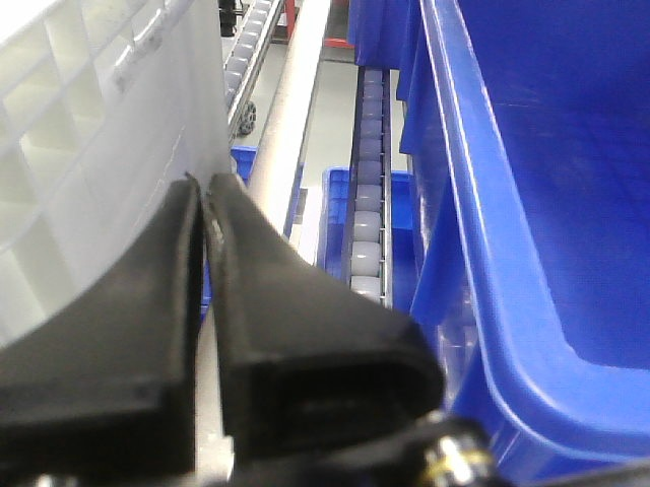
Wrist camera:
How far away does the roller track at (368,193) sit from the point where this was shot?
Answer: 478 mm
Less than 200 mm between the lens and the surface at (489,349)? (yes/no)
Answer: yes
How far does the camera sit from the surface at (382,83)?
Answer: 608 mm
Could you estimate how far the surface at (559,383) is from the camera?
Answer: 127 mm
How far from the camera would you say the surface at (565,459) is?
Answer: 129 mm
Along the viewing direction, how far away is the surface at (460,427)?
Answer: 61 mm
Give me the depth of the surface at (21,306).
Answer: 168 mm
